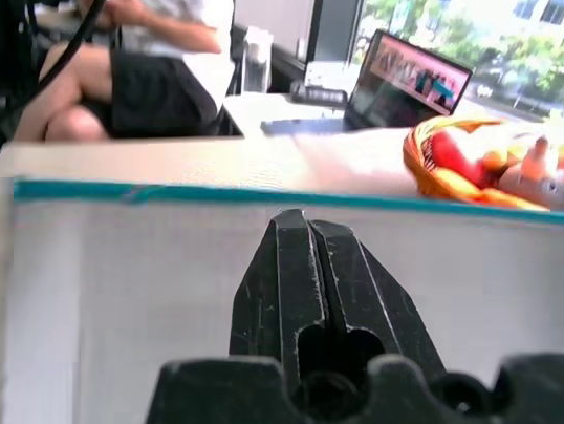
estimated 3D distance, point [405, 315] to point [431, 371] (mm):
9
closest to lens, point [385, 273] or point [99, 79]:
point [385, 273]
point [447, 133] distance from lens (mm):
514
